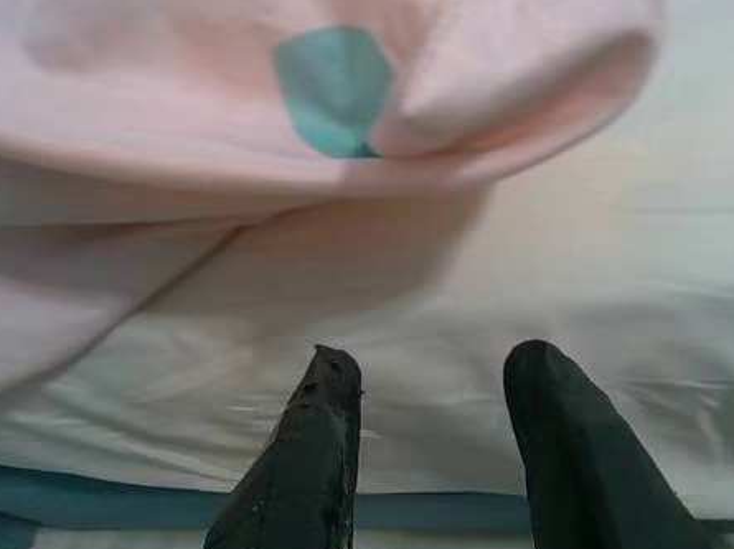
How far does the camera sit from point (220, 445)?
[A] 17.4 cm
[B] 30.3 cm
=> B
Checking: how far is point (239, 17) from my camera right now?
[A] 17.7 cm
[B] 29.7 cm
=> A
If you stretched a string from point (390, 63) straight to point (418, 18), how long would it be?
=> 1.2 cm
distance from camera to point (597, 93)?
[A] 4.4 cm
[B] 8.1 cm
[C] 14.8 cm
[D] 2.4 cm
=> C
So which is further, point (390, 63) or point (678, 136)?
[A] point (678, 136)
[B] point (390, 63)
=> A
